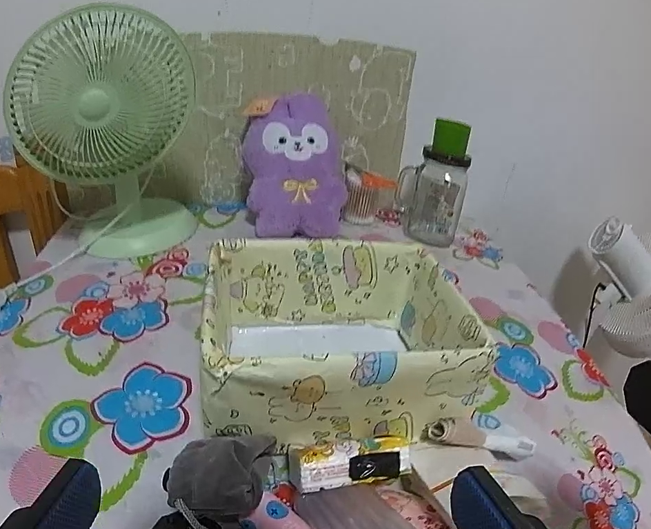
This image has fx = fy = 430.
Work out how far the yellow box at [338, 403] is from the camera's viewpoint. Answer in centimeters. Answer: Looks like 26 cm.
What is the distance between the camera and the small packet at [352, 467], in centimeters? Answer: Close to 23 cm.
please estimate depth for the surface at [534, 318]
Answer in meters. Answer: The surface at [534, 318] sits about 0.50 m away.
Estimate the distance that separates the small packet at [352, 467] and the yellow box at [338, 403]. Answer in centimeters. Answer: About 4 cm.
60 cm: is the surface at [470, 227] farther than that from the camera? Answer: yes
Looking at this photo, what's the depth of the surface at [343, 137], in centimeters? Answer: It's roughly 67 cm from the lens.
